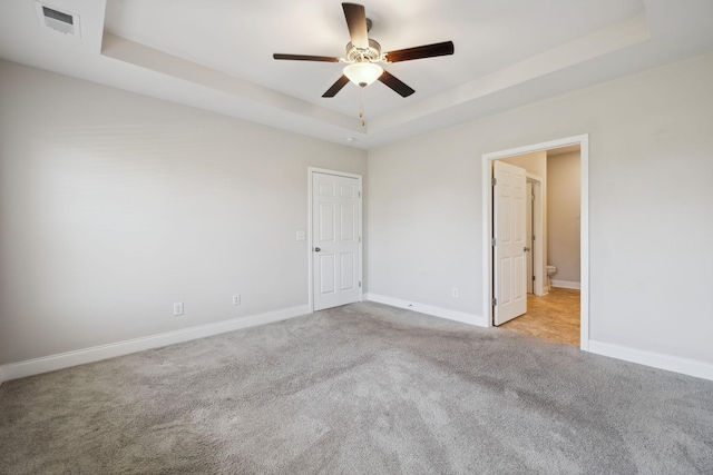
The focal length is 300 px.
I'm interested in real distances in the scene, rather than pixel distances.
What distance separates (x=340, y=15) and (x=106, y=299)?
326cm

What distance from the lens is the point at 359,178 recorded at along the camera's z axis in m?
5.09

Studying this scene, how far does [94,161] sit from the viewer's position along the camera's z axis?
2811mm

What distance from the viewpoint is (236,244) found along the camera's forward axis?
3752 mm

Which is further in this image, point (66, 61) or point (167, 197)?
point (167, 197)

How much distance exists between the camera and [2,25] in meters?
2.08

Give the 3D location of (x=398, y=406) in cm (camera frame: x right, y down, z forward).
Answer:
(29, 117, 208)

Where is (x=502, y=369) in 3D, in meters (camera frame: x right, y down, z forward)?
(1.28, 1.15, 2.63)

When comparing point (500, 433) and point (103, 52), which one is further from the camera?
point (103, 52)

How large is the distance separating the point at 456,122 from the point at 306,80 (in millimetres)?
1979

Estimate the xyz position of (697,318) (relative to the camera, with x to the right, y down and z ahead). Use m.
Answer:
(2.79, 0.66, 2.47)

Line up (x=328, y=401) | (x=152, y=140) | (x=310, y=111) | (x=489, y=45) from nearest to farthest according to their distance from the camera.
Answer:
1. (x=328, y=401)
2. (x=489, y=45)
3. (x=152, y=140)
4. (x=310, y=111)

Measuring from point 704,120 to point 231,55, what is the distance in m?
4.01

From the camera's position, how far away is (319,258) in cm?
456

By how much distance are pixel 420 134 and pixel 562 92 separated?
1750 millimetres

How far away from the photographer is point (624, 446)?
1.69 metres

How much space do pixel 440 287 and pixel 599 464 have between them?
273cm

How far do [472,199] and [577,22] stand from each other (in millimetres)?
1957

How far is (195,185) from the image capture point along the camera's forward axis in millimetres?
3414

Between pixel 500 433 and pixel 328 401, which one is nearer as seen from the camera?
pixel 500 433

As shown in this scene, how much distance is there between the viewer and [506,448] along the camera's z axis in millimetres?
1682

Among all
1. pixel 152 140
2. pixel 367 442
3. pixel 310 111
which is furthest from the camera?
pixel 310 111

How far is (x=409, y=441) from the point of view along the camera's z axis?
1.75 m
